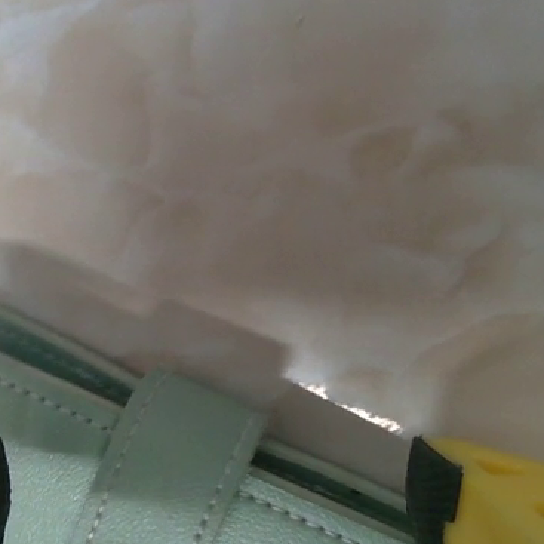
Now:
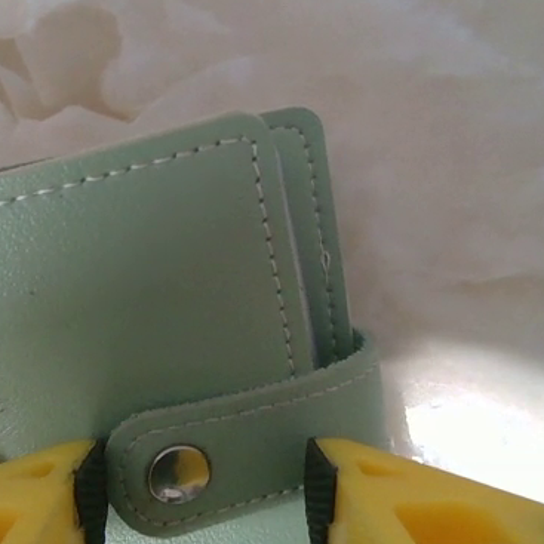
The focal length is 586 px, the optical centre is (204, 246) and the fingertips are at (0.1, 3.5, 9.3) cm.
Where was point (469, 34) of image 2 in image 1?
[34, 135]
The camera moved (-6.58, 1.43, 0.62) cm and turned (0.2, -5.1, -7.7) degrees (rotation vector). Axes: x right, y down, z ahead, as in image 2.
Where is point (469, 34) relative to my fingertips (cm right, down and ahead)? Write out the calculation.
Match in image 1: (34, 135)
Lens distortion: small
Corrected for the turn = (34, 135) rotated by (-0.2, 5.1, 7.7) degrees = (105, 121)
Disparity in x = 105 − 469 = -364 px
Pixels from centre = 105 − 204 = -99 px
Depth = (focal length × move right − pixels from centre × move ahead) / disparity = (586 × (-6.58) − (-99) × 0.62) / (-364) = (-3855.88 − (-61.38)) / (-364) = -3794.5 / (-364) = 10.4 cm
Right of the camera = (x − centre x) × depth / focal length = (469 − 204) × 10.4 / 586 = 4.7 cm
Down from the camera = (y − centre y) × depth / focal length = (34 − 246) × 10.4 / 586 = -3.8 cm
From the fingertips = (right, down, depth) − fingertips = (4.7, -3.8, 10.4) − (0.1, 3.5, 9.3) = (4.6, -7.3, 1.1) cm
If I closed now, would that point be between the fingertips? no
